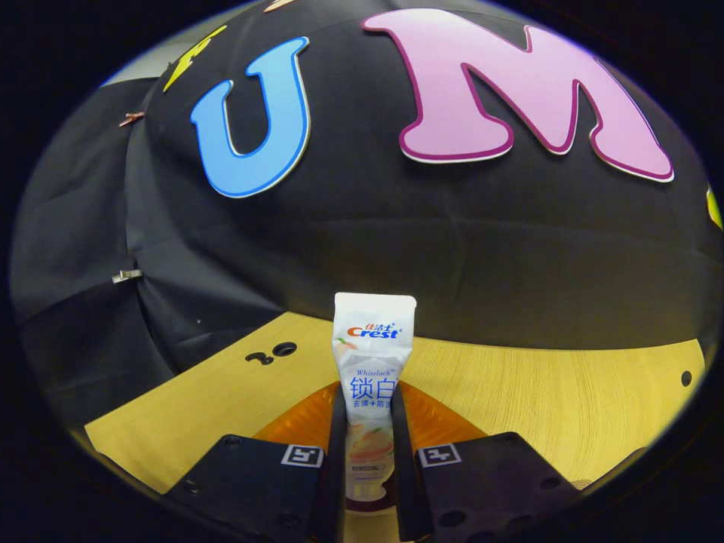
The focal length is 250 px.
**Depth of the toothpaste tube at (372, 362) from the viewer?**
11.5cm

**Depth of the spot at (381, 167) from the viewer?**
25.9cm

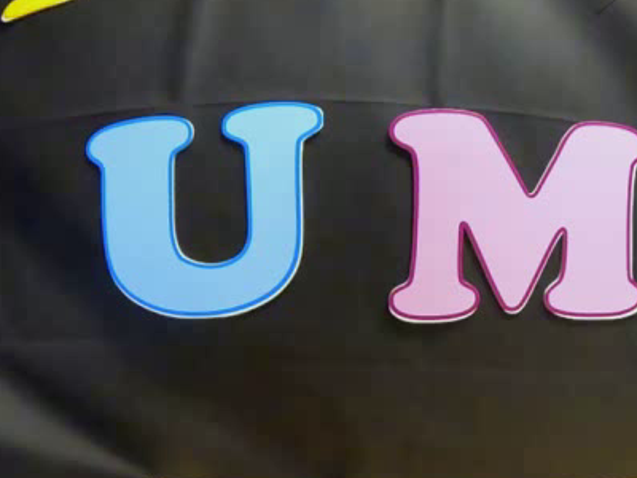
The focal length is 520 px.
**Depth of the spot at (196, 372) from the viewer?**
68.4cm

**Depth of the spot at (153, 104) from the viewer?**
67.2cm

